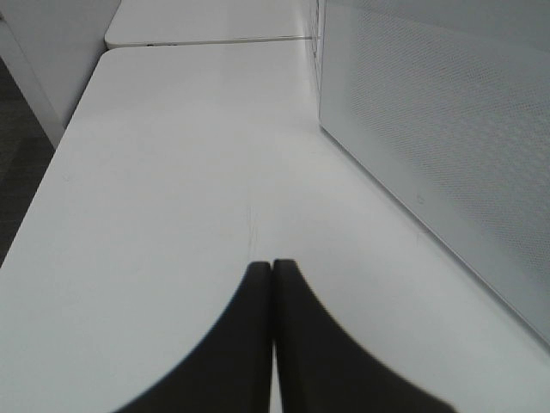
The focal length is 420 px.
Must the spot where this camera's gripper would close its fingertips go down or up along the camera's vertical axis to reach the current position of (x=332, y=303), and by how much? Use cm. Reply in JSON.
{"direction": "down", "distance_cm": 7.1}

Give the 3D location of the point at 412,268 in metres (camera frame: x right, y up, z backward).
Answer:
(0.129, -0.075, -0.397)

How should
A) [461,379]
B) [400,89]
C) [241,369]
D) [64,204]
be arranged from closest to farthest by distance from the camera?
1. [241,369]
2. [461,379]
3. [400,89]
4. [64,204]

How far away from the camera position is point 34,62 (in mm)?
522

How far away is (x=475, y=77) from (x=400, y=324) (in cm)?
20.5

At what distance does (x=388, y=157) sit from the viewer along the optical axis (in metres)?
0.429

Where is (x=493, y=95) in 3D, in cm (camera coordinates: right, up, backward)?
(14.9, 6.2, -28.9)

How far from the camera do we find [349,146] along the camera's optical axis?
49.0 cm

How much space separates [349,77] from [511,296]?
0.815 ft

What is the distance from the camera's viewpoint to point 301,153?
0.512 metres

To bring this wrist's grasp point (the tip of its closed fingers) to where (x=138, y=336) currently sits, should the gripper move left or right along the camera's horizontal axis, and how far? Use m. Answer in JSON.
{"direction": "left", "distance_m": 0.115}

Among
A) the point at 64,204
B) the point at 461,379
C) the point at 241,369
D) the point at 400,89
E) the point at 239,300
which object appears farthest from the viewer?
the point at 64,204

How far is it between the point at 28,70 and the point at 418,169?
1.517 feet

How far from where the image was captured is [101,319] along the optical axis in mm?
379

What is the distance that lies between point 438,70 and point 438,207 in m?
0.130

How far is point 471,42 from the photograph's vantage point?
0.288m

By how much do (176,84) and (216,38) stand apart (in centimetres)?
13.8

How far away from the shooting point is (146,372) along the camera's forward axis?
0.345 meters

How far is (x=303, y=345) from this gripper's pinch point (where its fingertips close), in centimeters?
4.5

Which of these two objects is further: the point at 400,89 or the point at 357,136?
the point at 357,136

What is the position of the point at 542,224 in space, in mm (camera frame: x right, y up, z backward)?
(185, -25, -294)

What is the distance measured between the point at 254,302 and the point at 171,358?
29.3 centimetres

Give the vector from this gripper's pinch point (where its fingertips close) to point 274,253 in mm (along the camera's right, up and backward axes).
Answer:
(1, -33, -295)

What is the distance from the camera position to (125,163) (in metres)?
0.517

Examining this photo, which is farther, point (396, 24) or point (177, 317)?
point (177, 317)

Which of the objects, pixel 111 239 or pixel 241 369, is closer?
pixel 241 369

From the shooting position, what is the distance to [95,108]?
596 mm
